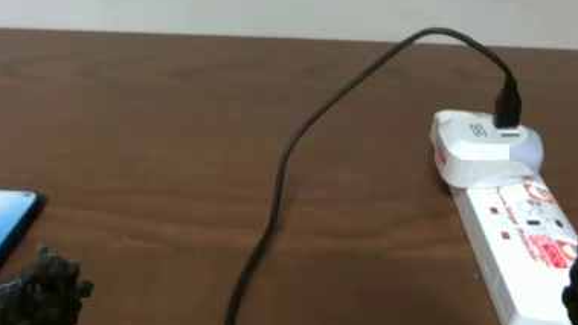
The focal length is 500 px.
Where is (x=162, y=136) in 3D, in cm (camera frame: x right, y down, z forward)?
(-10.8, -2.3, 43.0)

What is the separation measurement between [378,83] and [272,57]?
0.420ft

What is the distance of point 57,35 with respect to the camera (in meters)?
0.60

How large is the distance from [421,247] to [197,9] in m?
0.41

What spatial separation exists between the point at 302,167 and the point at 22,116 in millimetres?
264

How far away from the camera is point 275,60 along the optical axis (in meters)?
0.55

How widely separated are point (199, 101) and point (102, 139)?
0.10 m

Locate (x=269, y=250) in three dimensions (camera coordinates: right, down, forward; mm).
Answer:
(-12, 57, 328)

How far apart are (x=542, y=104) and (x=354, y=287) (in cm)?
31.1

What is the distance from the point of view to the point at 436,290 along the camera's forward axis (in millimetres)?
302

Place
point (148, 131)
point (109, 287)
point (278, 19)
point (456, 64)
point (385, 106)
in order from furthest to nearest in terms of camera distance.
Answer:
point (278, 19) > point (456, 64) > point (385, 106) > point (148, 131) > point (109, 287)

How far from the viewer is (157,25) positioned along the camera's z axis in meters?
0.60

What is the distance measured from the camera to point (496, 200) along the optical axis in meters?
0.32

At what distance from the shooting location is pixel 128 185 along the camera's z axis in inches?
14.94

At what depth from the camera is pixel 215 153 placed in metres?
0.41

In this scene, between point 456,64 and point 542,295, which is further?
point 456,64

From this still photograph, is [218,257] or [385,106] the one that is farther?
[385,106]

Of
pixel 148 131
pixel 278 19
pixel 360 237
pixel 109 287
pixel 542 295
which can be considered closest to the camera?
pixel 542 295

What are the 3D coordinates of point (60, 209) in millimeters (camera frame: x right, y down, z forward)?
(-160, 32, 358)

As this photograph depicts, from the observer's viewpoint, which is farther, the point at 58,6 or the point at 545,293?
the point at 58,6

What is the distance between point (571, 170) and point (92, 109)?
42.4 cm

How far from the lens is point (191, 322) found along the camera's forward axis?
11.25 inches

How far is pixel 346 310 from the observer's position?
0.29 meters
